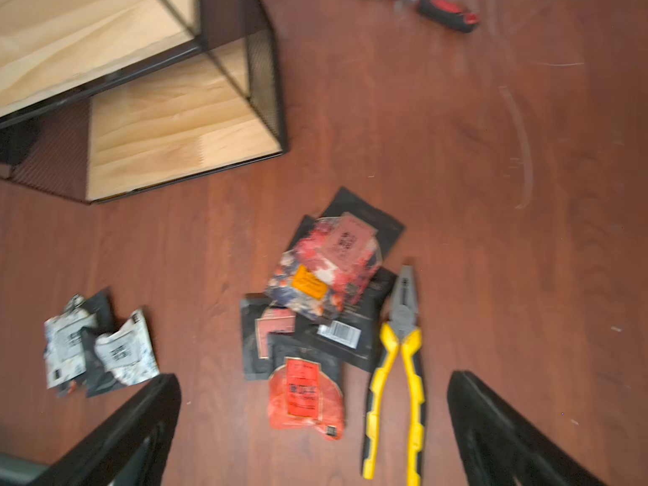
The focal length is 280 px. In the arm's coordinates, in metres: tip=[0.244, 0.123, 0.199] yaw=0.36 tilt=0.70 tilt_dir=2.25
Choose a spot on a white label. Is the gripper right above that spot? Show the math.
White label: pixel (341, 332)
Going straight down, the gripper lands at: (365, 328)
Offset right in the picture ≈ -0.022 m
Offset up in the picture ≈ -0.005 m
Picture right, in the arm's axes = (cos(yaw), sin(yaw)) = (cos(0.36), sin(0.36)) = (0.936, 0.352)
Picture up, in the arm's axes = (-sin(yaw), cos(yaw)) = (-0.352, 0.936)
Move = offset right × picture right + offset up × picture up = -0.022 × (0.936, 0.352) + (-0.005) × (-0.352, 0.936) = (-0.019, -0.012) m
Goal = tip + move = (0.244, 0.123) + (-0.019, -0.012) = (0.225, 0.111) m
Distance to move = √((-0.019)² + (-0.012)²) = 0.022 m
Lined up (within 0.02 m)? 0.022 ≥ 0.02, so no
